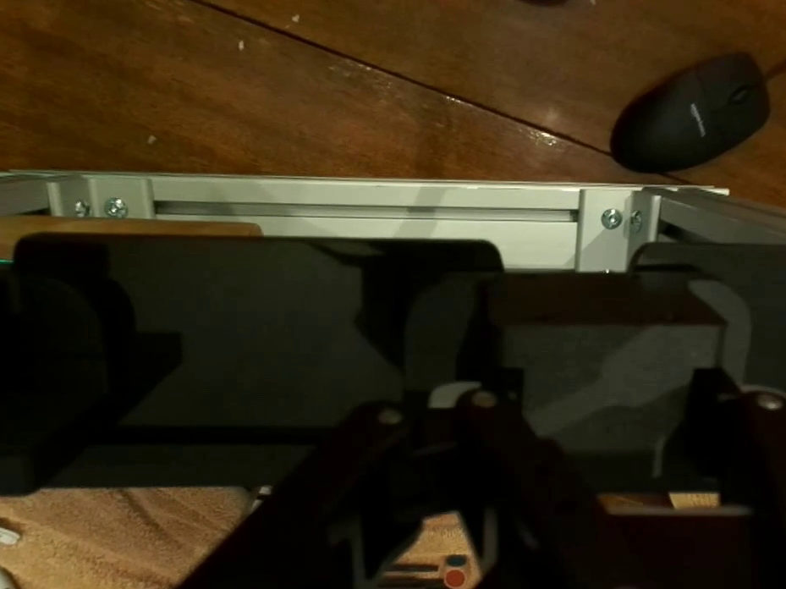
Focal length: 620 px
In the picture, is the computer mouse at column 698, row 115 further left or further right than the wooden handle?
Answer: right
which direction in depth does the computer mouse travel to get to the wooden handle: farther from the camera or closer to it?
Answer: closer
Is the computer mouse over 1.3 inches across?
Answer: yes
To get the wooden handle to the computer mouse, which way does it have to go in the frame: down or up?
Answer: up
